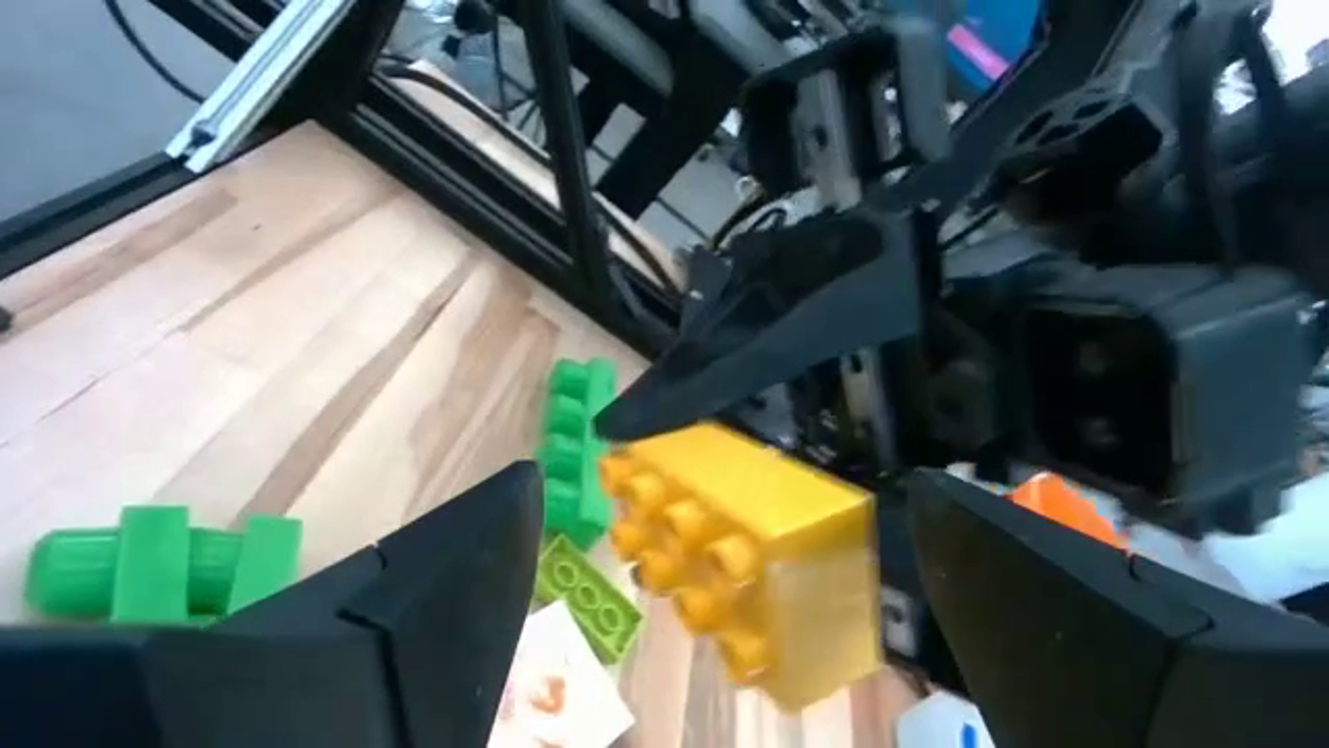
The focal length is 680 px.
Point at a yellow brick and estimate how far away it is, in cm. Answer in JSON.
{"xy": [740, 532], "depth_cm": 10.5}
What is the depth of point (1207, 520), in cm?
15.0
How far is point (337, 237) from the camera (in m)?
0.40
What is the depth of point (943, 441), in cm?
18.5
